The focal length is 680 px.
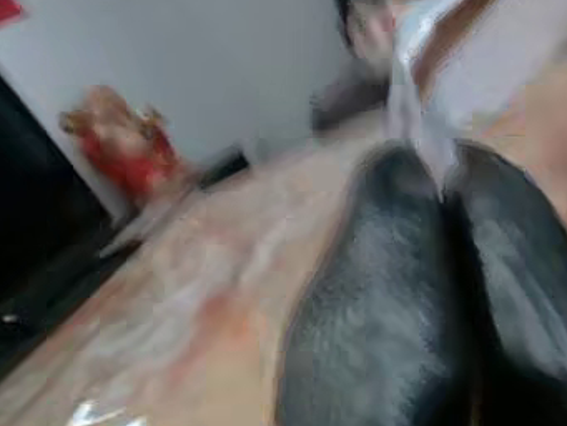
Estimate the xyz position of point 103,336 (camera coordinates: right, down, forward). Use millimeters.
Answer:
(-208, 145, 815)

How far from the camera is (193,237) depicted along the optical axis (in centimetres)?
96.6

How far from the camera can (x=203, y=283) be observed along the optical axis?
773 mm

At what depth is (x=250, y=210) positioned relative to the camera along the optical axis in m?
0.917

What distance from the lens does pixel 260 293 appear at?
2.128 feet

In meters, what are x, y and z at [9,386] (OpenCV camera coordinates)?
(-0.333, 0.213, 0.866)

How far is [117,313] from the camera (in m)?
0.863

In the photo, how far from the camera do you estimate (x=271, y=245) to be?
0.749 m

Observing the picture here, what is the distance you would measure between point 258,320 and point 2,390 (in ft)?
1.443

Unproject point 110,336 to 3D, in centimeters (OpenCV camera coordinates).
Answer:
(-19.7, 14.3, 80.3)

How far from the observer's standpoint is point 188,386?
1.843 ft

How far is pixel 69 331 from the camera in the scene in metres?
0.925

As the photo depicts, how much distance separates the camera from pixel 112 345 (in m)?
0.775
